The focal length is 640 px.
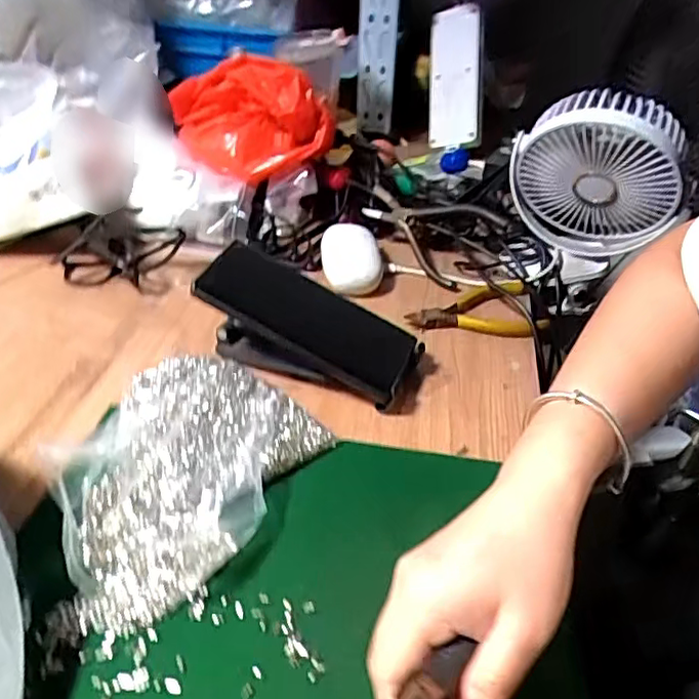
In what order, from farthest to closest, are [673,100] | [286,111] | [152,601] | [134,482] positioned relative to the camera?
[673,100] → [286,111] → [134,482] → [152,601]

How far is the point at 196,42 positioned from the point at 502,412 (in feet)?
2.852

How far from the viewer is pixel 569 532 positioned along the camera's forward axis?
0.272 m

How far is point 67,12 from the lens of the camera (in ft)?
2.572

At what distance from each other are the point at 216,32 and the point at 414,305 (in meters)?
0.659

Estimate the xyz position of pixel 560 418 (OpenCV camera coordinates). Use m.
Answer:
(0.102, 0.034, 0.308)

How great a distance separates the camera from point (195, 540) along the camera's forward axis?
354mm

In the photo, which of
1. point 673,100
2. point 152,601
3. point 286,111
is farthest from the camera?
point 673,100

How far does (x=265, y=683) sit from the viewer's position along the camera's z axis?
305mm

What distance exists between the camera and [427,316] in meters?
0.546

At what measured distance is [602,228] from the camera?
2.106 feet

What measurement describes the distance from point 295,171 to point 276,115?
2.28 inches

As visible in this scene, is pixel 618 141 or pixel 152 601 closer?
pixel 152 601

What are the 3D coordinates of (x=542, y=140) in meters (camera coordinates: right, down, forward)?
(0.173, -0.187, 0.571)

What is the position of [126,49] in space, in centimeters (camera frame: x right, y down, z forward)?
(-28.0, -37.7, 80.0)

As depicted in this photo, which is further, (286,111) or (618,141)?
(286,111)

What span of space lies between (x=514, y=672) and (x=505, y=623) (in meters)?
0.018

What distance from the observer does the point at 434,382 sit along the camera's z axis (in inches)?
19.18

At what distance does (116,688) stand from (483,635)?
175 mm

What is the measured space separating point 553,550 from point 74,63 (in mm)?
697

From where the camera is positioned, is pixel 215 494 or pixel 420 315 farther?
pixel 420 315

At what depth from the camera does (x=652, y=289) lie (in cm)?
36.2

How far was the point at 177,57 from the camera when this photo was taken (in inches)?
43.17
